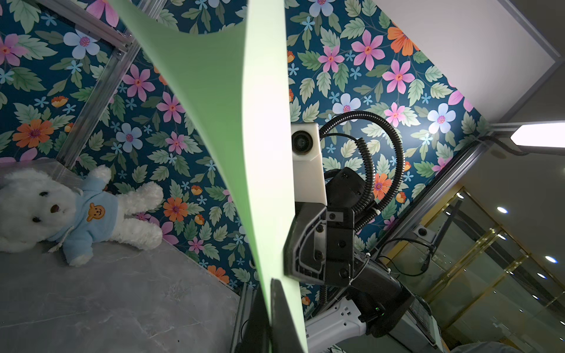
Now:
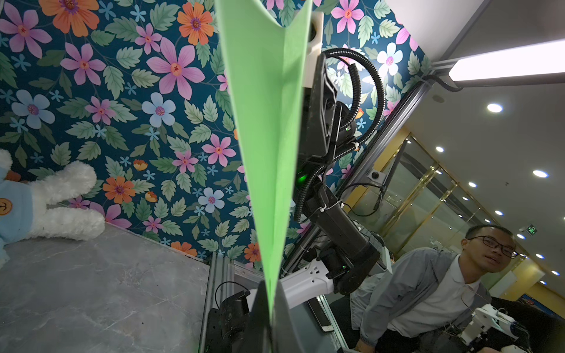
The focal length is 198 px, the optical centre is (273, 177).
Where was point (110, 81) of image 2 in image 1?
[188, 120]
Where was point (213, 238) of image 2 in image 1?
[246, 268]
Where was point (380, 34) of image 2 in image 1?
[432, 95]
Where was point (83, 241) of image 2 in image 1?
[143, 250]
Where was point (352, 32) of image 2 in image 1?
[402, 92]
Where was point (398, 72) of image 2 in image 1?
[451, 130]
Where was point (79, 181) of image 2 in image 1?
[151, 199]
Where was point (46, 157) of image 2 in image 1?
[128, 174]
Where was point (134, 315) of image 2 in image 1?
[172, 331]
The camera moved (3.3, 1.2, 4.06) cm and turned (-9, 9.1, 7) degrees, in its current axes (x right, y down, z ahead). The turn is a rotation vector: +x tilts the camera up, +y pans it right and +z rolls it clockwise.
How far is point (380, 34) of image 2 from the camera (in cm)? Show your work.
In image 1: (432, 95)
Lens distortion: small, but non-square pixels can throw off triangulation
Estimated depth ~ 58.5 cm
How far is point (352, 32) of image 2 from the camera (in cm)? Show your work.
In image 1: (402, 92)
Lens distortion: small, but non-square pixels can throw off triangulation
Estimated depth ~ 57.0 cm
